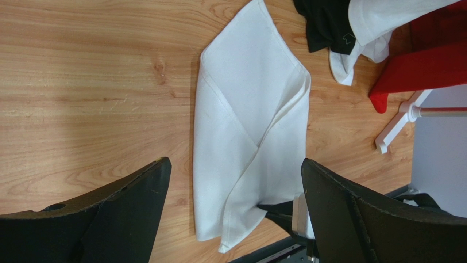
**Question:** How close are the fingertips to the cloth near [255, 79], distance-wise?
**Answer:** 241 mm.

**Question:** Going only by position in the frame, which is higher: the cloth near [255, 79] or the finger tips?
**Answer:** The cloth near [255, 79].

